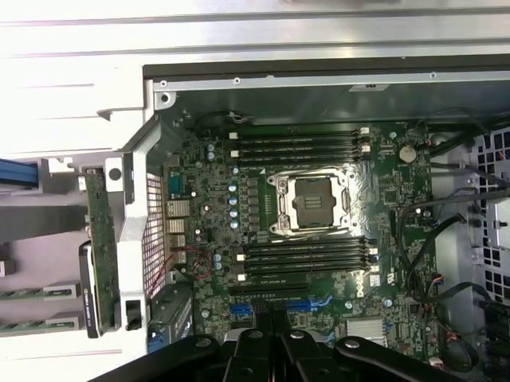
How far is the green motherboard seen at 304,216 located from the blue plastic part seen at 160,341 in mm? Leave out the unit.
197

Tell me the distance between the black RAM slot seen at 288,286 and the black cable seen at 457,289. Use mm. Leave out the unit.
186

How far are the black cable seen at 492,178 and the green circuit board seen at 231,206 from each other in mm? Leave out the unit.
294

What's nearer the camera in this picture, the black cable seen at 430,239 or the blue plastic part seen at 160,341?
blue plastic part

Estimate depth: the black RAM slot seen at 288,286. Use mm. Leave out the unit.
358

